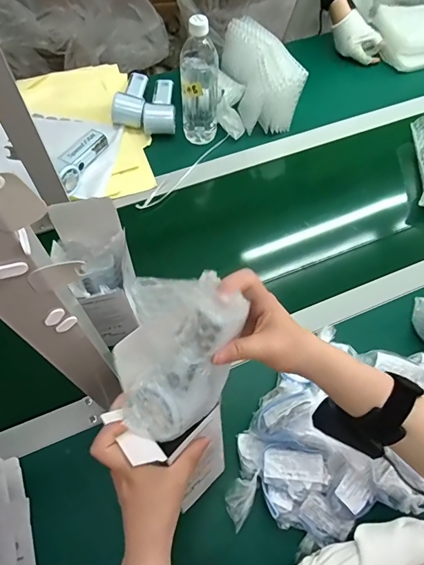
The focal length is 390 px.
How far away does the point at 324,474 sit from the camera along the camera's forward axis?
469mm

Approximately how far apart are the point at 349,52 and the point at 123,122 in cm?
55.5

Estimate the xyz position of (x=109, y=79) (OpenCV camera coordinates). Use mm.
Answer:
(-213, -421, 817)

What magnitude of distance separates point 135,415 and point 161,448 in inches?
1.51

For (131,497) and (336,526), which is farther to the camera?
(336,526)

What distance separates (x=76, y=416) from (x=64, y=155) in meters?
0.452

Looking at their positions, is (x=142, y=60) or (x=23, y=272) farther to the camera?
(x=142, y=60)

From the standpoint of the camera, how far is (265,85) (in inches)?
28.14

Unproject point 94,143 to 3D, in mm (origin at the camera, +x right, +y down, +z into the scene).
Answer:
(-219, -259, 734)

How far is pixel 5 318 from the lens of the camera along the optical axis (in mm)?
250

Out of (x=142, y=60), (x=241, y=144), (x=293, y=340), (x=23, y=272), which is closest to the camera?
(x=23, y=272)

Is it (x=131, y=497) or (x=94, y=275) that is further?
(x=94, y=275)

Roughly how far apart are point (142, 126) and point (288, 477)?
66.2 cm

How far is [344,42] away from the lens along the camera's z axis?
902mm

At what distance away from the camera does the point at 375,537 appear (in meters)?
0.400

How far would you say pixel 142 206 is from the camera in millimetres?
708

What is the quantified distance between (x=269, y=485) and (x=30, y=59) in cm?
170.2

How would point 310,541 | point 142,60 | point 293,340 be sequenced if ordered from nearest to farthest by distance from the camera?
point 293,340 → point 310,541 → point 142,60

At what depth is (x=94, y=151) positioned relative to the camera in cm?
73.4

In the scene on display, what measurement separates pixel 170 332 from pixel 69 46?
154.4 centimetres

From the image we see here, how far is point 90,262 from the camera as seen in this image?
475 mm

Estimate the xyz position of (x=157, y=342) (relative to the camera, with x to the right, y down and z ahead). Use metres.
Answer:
(-0.045, 0.050, 0.324)

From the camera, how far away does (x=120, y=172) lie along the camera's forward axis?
74.4 centimetres
